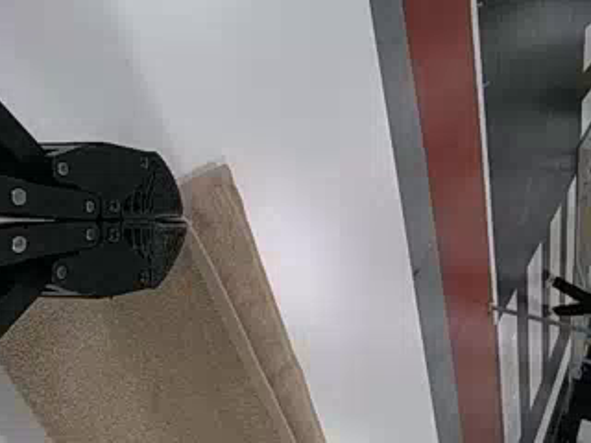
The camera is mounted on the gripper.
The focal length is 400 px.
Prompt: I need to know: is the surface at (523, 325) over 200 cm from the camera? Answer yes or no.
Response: yes

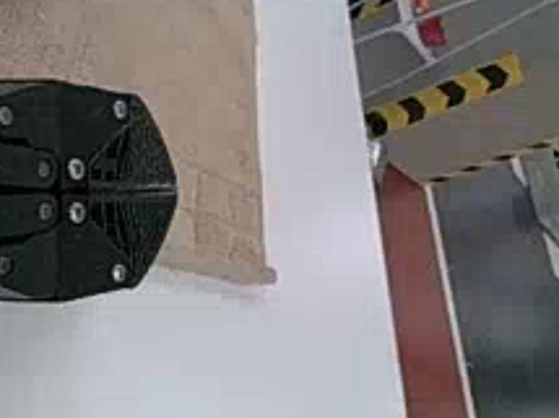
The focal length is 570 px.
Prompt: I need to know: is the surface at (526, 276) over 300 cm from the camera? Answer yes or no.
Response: yes

